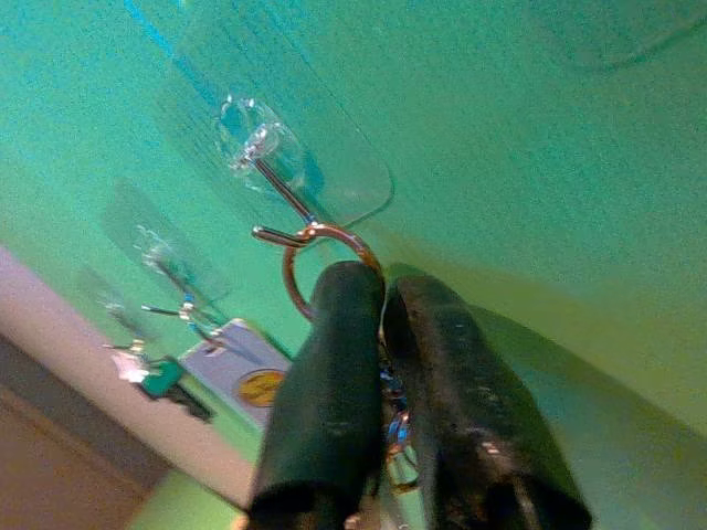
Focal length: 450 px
How far is point column 492, row 297 from where the picture was taken, in metres? Number only. Answer: 0.102
If I'm looking through this camera, how far away is point column 608, row 200, in metres? Number only. Answer: 0.077
Which is further into the scene, point column 23, row 73 or point column 669, row 430? Answer: point column 23, row 73
Give me the range from the camera to point column 563, row 286. I need it in metres. Number only. Answer: 0.092
How far apart are point column 492, row 297 and point column 608, row 200 in real space, point to point, in metres? Number only. Answer: 0.034
